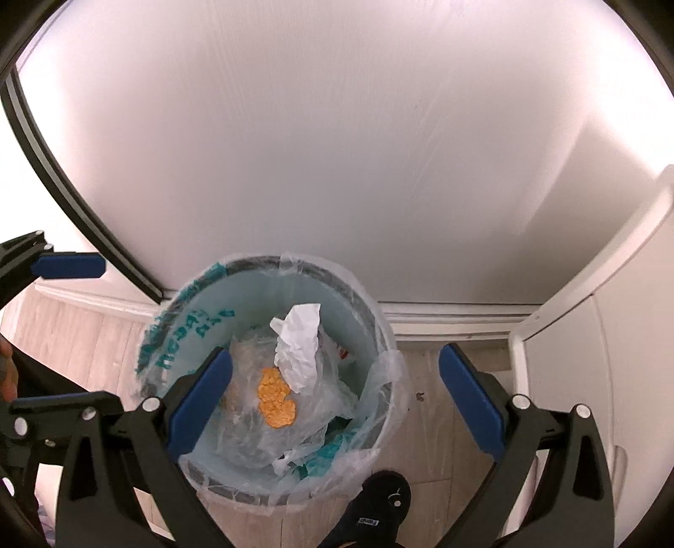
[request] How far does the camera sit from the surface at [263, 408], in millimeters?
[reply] Approximately 214 millimeters.
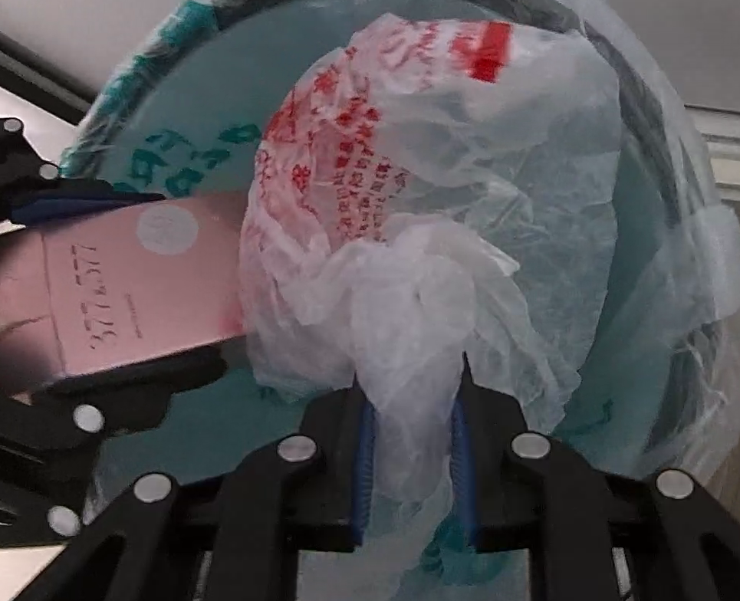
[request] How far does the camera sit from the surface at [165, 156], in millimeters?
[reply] Approximately 217 millimeters.
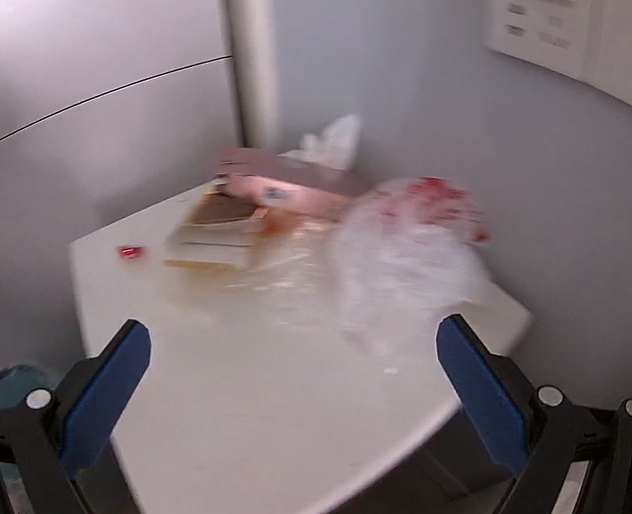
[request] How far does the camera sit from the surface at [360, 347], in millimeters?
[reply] Approximately 315 millimeters.
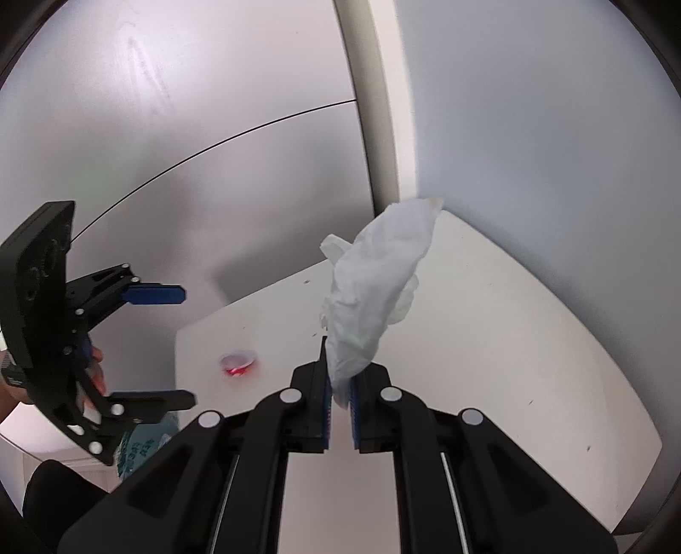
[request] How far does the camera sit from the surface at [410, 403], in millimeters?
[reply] Approximately 73 millimeters.
